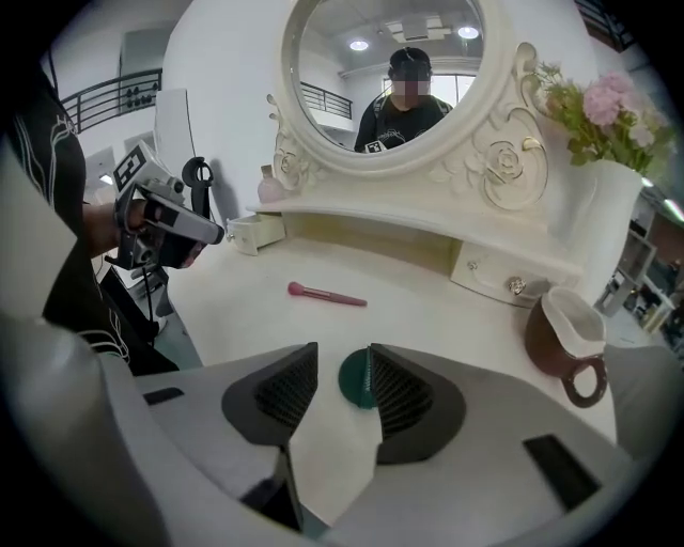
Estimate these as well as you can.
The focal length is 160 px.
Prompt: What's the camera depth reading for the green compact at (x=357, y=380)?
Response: The depth is 0.124 m.

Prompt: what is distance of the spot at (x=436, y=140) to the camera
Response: It's roughly 0.210 m from the lens.

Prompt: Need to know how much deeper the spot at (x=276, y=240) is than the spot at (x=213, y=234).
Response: Just about 0.242 m.

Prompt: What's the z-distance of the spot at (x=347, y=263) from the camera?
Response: About 0.299 m from the camera.

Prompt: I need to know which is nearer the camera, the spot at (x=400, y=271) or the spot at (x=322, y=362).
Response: That would be the spot at (x=322, y=362).

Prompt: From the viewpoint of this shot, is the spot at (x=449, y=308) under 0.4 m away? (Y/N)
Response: Y

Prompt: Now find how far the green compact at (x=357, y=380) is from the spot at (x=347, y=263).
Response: 0.206 m

